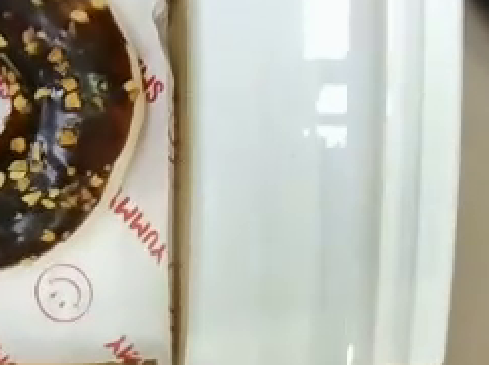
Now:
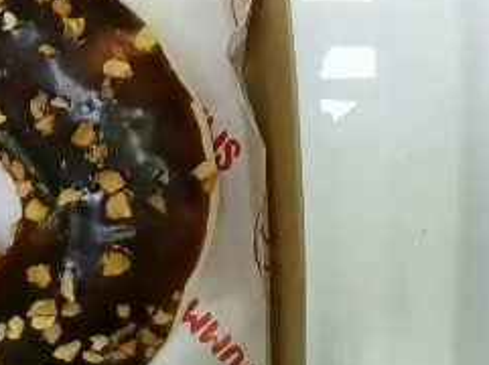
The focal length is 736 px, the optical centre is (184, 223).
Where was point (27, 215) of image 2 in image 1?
[14, 106]
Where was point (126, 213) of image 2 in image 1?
[77, 105]
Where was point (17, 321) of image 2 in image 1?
[0, 175]
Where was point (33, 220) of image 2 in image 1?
[18, 108]
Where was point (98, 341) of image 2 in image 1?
[53, 191]
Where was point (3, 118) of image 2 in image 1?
[5, 43]
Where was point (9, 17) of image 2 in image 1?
out of view
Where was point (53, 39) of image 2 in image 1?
out of view
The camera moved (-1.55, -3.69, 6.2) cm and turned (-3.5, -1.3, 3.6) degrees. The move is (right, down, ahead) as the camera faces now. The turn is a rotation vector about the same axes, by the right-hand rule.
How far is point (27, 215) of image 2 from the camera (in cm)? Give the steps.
Same point in image 1: (14, 106)
Lens distortion: small
With the camera's turn undone = (14, 106) rotated by (3.5, 1.3, -3.6) degrees = (21, 71)
Disparity in y = 71 − 215 = -144 px
Pixels from centre = 71 − 223 = -152 px
Depth = (focal length × move down − pixels from centre × move ahead) / disparity = (736 × (-3.69) − (-152) × 6.2) / (-144) = (-2715.84 − (-942.4)) / (-144) = -1773.44 / (-144) = 12.3 cm
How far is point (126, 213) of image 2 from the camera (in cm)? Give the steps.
Same point in image 1: (77, 105)
Lens distortion: small
With the camera's turn undone = (77, 105) rotated by (3.5, 1.3, -3.6) degrees = (84, 65)
Disparity in y = 65 − 213 = -148 px
Pixels from centre = 65 − 223 = -158 px
Depth = (focal length × move down − pixels from centre × move ahead) / disparity = (736 × (-3.69) − (-158) × 6.2) / (-148) = (-2715.84 − (-979.6)) / (-148) = -1736.24 / (-148) = 11.7 cm
